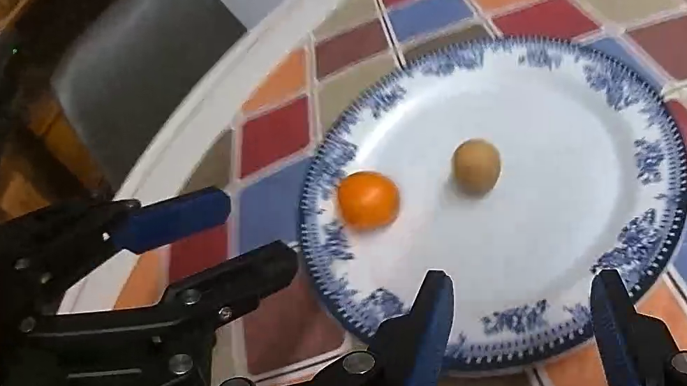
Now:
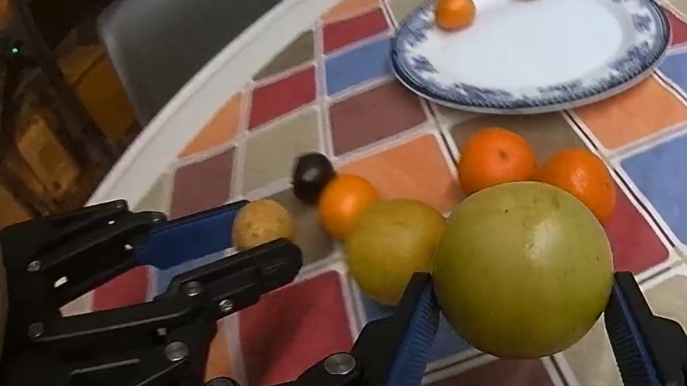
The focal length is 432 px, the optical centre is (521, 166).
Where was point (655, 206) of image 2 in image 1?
out of view
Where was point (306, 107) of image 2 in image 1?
hidden
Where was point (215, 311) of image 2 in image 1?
on the gripper
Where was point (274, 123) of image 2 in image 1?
hidden
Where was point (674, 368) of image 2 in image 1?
on the gripper
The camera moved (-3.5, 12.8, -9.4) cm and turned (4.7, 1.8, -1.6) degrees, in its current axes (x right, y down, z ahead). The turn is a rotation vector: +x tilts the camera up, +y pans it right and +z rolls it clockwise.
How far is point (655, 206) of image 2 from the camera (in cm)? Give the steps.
Same point in image 1: out of view, so can't triangulate
Depth ≈ 21.3 cm
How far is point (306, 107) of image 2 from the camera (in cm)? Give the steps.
Same point in image 1: hidden, so can't triangulate
Depth ≈ 30.6 cm
